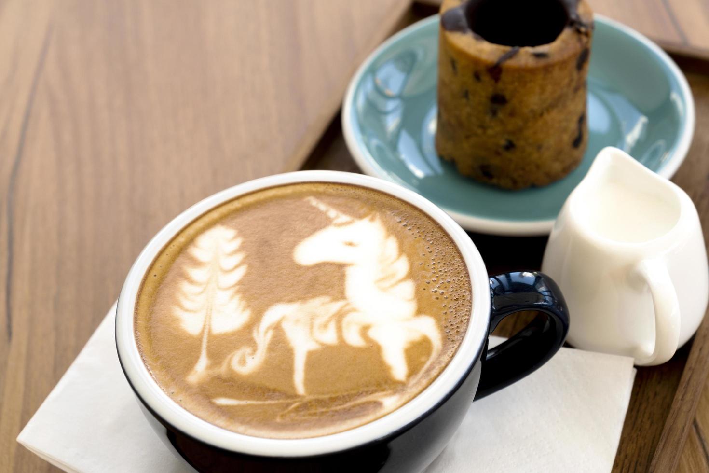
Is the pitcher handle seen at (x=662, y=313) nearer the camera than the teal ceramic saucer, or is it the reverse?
pitcher handle
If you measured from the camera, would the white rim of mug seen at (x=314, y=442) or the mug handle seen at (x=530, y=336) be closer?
white rim of mug
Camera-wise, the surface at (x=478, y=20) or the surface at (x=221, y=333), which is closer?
surface at (x=221, y=333)
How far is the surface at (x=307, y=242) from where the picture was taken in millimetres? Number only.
377
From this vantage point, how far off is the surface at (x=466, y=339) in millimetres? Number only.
340
